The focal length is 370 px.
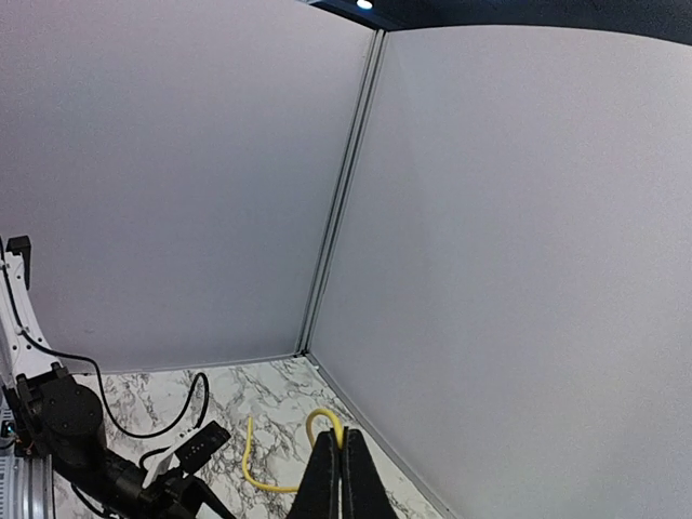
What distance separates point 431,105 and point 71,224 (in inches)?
32.27

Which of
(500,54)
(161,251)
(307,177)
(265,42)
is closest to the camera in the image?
(500,54)

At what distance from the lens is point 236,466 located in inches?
25.57

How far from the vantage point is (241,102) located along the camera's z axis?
2.525 ft

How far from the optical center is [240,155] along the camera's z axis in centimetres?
82.2

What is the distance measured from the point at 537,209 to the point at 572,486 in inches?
18.54

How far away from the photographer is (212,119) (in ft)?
2.465

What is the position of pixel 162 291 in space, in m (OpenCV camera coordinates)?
(-0.425, 0.085, 0.840)

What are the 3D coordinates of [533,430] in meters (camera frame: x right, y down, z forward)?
(0.335, 0.297, 0.528)

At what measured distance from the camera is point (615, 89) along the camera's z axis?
1.372ft

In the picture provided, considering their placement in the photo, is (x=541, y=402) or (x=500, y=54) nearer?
(x=541, y=402)

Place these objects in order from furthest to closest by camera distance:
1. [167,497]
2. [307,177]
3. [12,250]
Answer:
[307,177] → [12,250] → [167,497]

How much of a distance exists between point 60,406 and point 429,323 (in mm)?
662

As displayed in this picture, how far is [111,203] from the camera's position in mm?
697

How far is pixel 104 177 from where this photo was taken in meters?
0.667

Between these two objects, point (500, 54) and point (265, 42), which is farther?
point (265, 42)

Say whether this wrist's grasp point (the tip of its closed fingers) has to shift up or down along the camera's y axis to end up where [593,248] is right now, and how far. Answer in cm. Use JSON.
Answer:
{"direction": "up", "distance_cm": 6.4}

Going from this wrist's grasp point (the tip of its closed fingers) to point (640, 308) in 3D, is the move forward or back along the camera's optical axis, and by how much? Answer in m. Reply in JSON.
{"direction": "forward", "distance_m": 0.309}

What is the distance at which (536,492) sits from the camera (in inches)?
19.67

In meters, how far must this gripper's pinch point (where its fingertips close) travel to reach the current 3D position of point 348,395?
0.930

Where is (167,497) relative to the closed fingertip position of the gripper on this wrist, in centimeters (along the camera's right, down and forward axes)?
(-16.1, 17.5, 18.1)

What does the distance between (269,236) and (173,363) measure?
44.3cm

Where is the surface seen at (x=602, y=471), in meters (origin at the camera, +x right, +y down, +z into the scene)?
(0.415, 0.336, 0.411)

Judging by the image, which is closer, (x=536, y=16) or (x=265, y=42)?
(x=265, y=42)

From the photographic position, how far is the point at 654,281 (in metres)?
0.387

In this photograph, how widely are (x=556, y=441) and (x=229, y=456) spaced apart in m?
0.617

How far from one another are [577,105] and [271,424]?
88.5 cm
